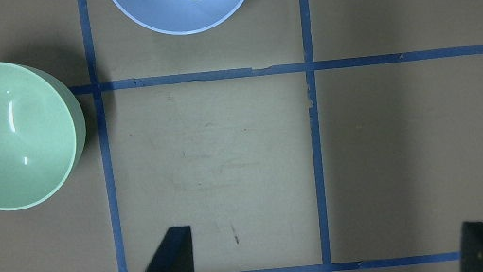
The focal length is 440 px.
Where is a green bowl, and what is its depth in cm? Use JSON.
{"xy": [33, 117], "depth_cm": 49.3}
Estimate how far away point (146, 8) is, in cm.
43.9
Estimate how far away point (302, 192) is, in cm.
50.7
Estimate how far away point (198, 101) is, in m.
0.50
